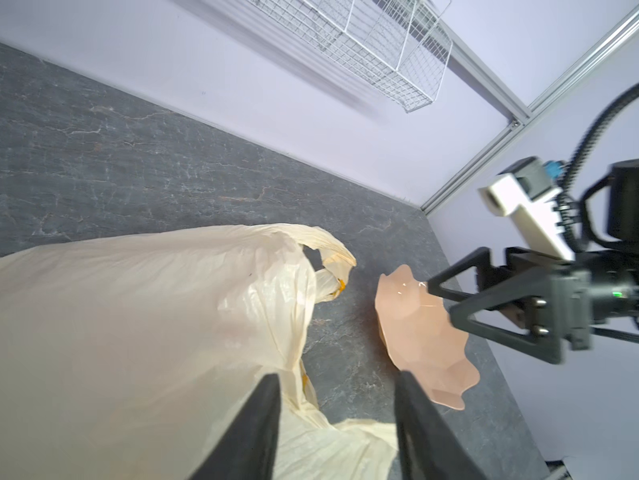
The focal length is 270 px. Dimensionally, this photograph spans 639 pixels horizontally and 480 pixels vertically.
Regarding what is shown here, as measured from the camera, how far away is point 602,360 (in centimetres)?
56.0

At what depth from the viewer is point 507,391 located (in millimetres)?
636

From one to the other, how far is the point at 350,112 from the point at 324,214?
252 millimetres

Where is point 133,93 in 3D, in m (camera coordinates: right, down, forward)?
(-0.359, -0.266, 0.536)

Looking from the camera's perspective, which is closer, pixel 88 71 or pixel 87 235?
pixel 87 235

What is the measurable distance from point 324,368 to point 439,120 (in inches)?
26.29

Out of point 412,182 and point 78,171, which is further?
point 412,182

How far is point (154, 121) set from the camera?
521mm

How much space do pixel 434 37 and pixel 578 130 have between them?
1.497 ft

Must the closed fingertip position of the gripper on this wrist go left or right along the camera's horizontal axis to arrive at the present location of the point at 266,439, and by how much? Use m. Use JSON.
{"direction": "left", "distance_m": 0.019}

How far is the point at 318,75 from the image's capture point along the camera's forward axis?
0.592 m

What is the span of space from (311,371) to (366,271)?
25.6 centimetres

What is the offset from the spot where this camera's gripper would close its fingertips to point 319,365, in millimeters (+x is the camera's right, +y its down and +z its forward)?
(-3, 132, 325)

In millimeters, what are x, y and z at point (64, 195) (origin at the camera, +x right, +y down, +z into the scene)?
(-333, -54, 368)

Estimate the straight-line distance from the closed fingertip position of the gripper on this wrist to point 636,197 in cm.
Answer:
28.6

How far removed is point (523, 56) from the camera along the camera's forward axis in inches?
24.54

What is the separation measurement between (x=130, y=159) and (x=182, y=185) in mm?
83

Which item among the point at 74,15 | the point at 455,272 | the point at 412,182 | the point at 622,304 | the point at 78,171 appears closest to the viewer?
the point at 622,304

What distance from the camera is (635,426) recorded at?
51.0 centimetres

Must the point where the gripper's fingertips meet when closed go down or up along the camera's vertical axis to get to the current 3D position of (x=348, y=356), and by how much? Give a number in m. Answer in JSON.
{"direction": "down", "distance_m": 0.134}

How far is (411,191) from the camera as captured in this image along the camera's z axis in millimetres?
920

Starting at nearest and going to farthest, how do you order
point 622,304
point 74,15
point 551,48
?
point 622,304
point 74,15
point 551,48

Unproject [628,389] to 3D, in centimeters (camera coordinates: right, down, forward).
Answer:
(63.1, 28.6, 52.3)

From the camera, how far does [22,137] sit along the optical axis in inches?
15.06

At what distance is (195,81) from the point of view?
55.8 centimetres

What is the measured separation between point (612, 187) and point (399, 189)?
2.271 ft

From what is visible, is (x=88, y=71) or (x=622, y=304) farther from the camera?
(x=88, y=71)
